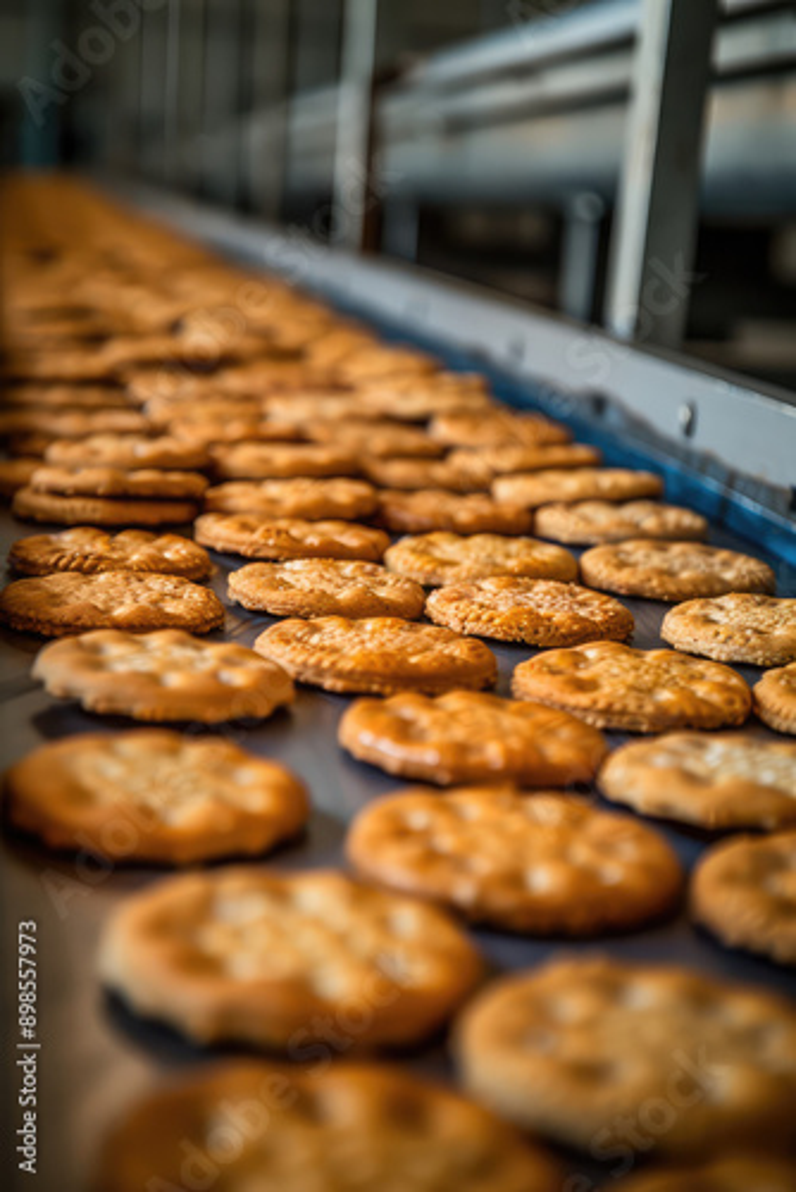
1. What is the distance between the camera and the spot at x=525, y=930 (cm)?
32.9 cm
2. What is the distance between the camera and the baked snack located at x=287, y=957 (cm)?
30.8 cm
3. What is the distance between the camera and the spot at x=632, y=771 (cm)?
38.4 cm
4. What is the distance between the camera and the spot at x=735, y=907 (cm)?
33.2 cm
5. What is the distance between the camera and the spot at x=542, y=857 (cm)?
34.3 cm
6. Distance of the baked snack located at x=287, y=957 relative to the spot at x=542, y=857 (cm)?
5.6 cm
